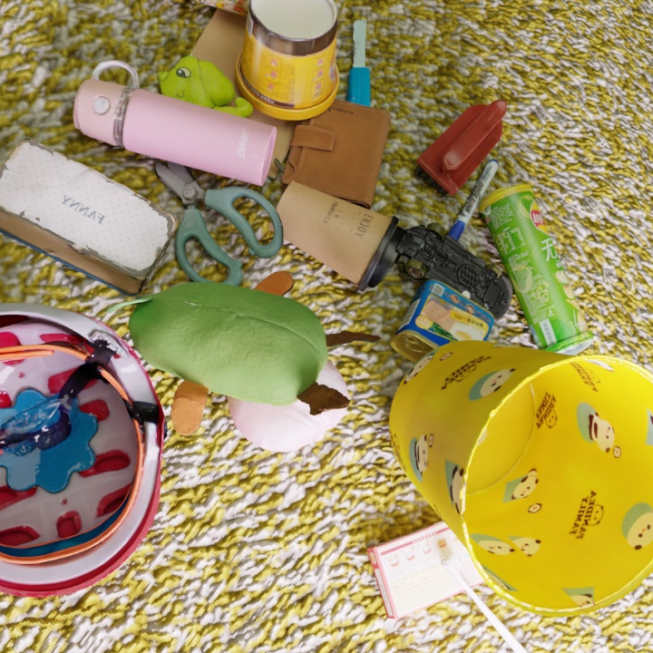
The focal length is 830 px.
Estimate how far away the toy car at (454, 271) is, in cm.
100.1
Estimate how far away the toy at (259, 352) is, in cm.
80.2
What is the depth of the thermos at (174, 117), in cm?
87.4
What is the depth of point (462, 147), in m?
1.017
